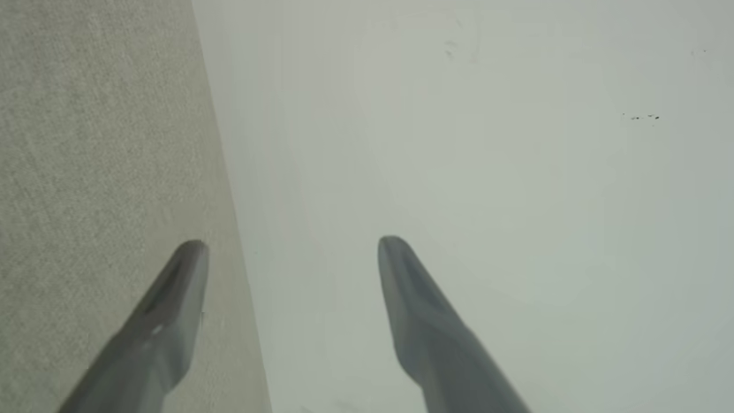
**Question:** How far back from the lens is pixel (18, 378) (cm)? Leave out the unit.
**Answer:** 13.4

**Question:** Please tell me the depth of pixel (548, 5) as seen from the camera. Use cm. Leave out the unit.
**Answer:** 52.0

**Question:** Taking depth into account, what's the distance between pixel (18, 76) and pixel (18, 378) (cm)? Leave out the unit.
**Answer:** 10.8

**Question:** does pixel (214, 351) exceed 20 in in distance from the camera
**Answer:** no

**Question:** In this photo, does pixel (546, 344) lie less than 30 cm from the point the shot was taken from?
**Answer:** no

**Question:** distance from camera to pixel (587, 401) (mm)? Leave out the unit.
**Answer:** 861

